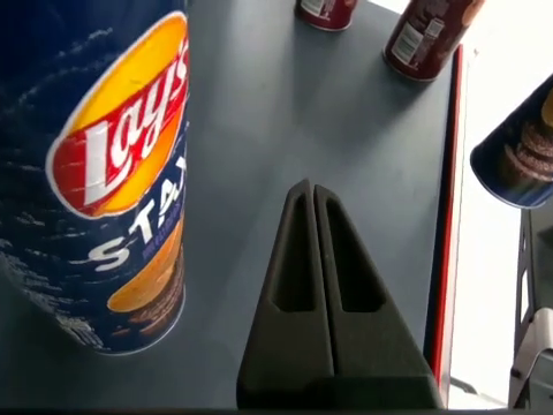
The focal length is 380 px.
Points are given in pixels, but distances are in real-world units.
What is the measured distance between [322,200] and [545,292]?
0.49 meters

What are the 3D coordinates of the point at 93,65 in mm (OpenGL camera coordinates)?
(-31, 24, -65)

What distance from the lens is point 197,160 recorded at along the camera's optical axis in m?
0.29

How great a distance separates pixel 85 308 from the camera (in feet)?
0.46

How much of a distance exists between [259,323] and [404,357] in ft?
0.09

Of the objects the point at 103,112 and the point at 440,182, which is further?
the point at 440,182

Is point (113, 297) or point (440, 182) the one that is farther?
point (440, 182)

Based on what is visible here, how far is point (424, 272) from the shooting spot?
26.0cm

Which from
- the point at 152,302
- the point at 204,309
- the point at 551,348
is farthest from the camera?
the point at 551,348

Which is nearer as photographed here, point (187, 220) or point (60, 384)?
point (60, 384)

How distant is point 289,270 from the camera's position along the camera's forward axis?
85 mm

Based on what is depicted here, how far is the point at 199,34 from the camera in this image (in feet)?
1.25

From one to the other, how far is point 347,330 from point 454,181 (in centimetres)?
28.5

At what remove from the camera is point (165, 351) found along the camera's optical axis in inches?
8.28

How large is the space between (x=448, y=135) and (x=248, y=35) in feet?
0.73

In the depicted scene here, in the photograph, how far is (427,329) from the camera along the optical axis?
0.24 m

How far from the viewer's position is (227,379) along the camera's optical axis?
206 mm

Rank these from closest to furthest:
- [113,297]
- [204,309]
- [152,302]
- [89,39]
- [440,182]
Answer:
[89,39] < [113,297] < [152,302] < [204,309] < [440,182]

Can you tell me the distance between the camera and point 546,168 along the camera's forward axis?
256mm

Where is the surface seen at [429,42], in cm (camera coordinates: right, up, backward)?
(14.7, 15.9, -36.3)

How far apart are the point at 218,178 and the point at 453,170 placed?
0.20 m

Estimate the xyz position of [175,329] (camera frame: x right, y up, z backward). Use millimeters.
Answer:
(-57, -70, -217)

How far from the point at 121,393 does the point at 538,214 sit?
0.56 meters
